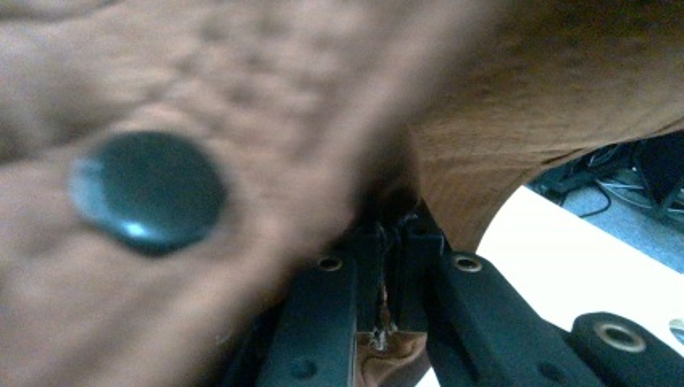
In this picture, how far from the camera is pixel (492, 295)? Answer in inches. 2.5 in.
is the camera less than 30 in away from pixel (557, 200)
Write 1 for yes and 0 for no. 0
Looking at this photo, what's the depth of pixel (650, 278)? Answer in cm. 40.8 cm.
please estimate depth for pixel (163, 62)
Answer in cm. 8.0 cm.
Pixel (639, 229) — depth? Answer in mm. 1474 mm.
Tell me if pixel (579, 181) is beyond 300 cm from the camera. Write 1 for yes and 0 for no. 0
